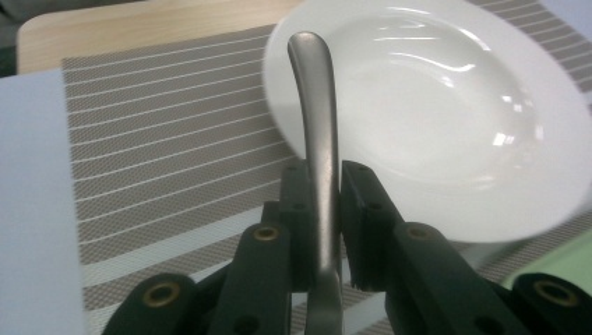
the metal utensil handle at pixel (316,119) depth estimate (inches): 4
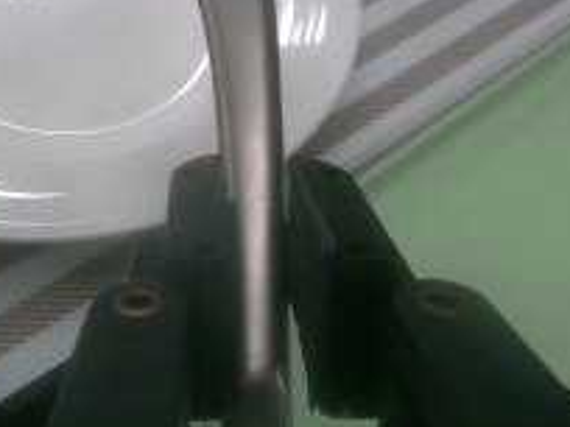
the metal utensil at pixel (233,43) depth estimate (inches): 4
